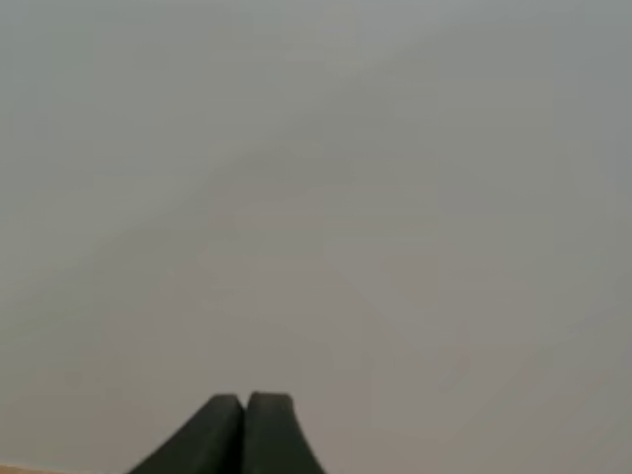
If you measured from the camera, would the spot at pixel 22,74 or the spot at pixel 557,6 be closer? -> the spot at pixel 557,6
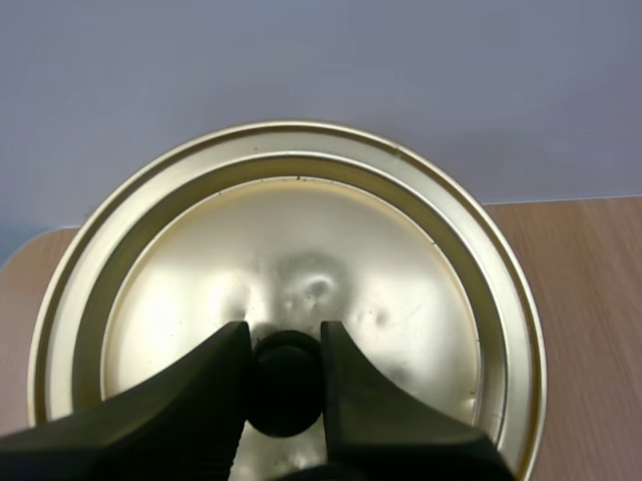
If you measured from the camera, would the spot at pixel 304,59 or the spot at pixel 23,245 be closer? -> the spot at pixel 304,59
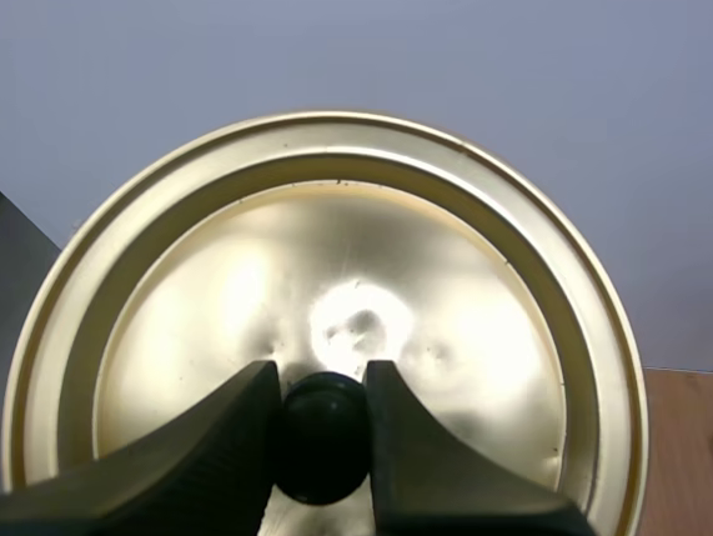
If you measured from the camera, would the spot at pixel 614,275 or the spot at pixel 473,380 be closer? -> the spot at pixel 473,380
